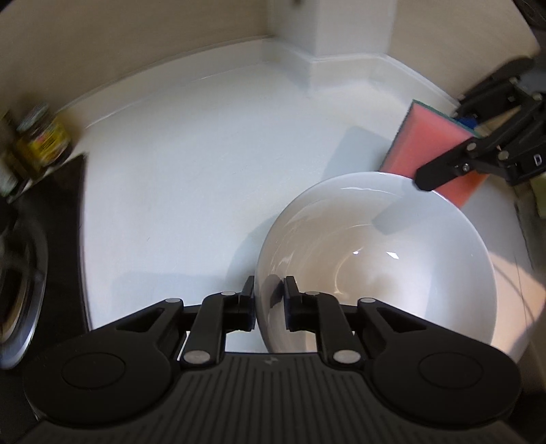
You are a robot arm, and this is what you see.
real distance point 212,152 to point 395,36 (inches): 13
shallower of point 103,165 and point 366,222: point 366,222
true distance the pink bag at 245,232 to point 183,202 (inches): Not in frame
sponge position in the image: 433,150
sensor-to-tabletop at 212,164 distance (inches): 12
